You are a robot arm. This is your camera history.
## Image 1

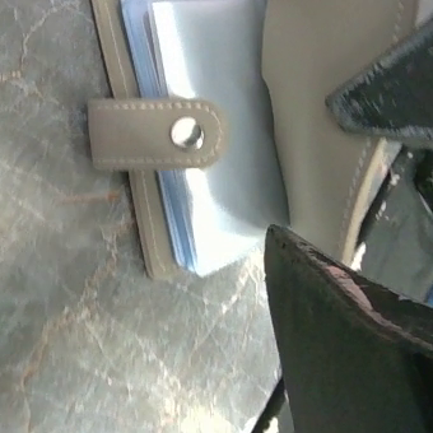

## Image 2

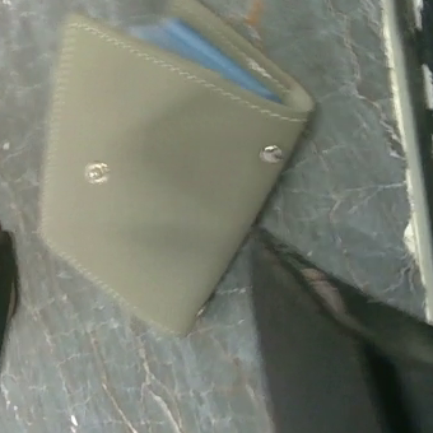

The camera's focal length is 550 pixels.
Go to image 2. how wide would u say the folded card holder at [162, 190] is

approx. 83 mm

